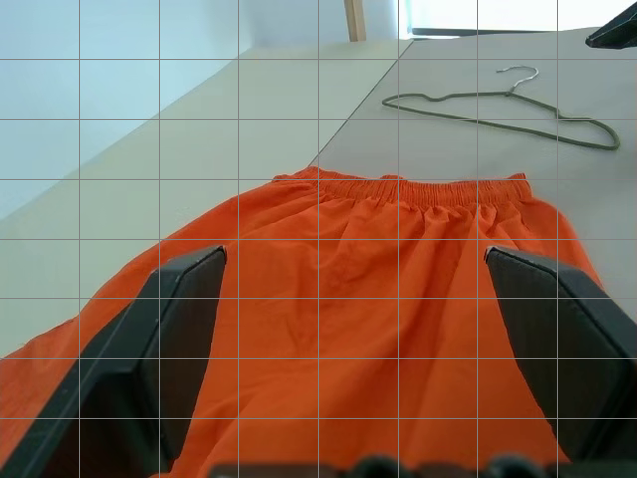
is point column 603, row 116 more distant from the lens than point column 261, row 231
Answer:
Yes
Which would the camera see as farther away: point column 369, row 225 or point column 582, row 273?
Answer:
point column 369, row 225
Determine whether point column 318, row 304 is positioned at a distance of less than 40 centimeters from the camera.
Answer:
Yes
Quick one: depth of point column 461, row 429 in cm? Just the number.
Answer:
20.1
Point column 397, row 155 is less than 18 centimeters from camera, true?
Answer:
No
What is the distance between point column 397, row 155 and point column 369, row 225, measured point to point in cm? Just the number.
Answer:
15.3
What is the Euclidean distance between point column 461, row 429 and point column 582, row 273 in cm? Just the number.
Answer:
15.6
